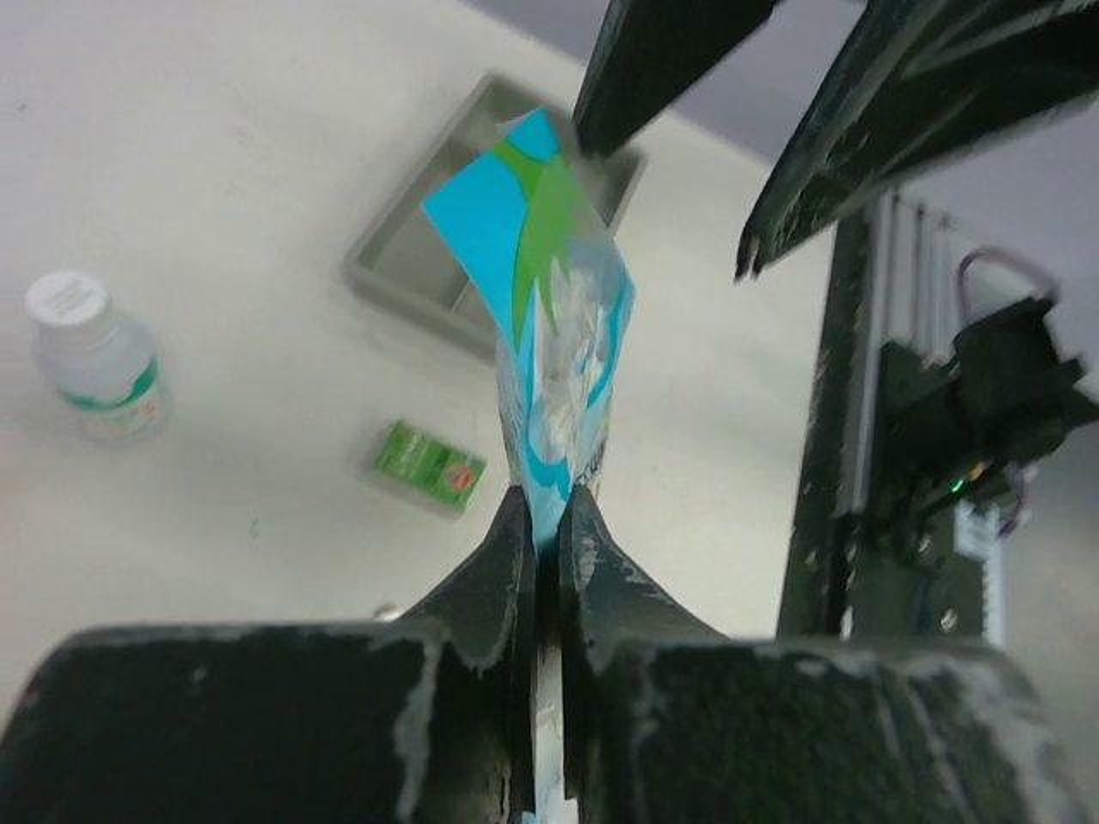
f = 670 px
Camera-frame coordinates of the blue packet (x right, y down, z forward), in cm? (-0.7, -3.1, 10.7)
